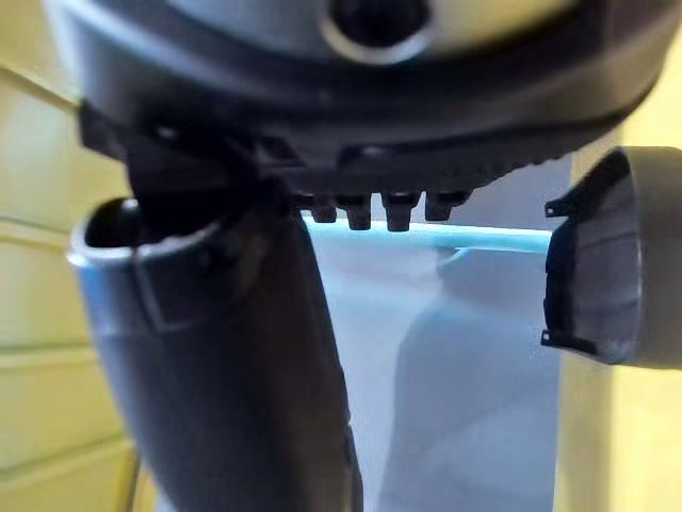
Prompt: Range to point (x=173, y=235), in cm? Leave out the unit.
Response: 5.0

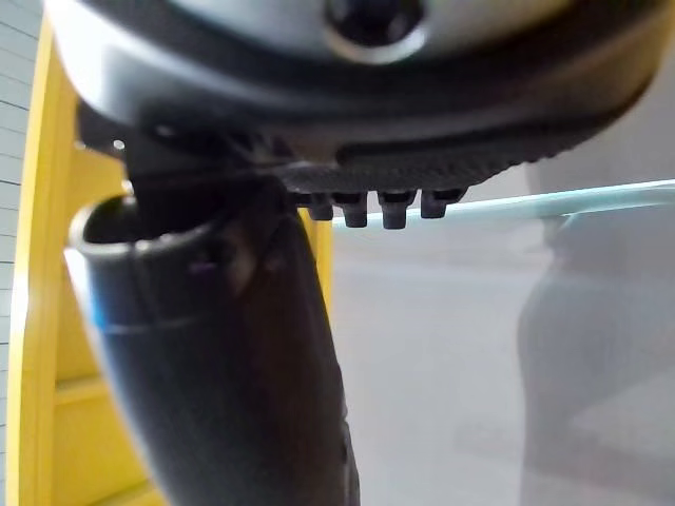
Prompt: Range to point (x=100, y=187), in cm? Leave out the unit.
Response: 19.6

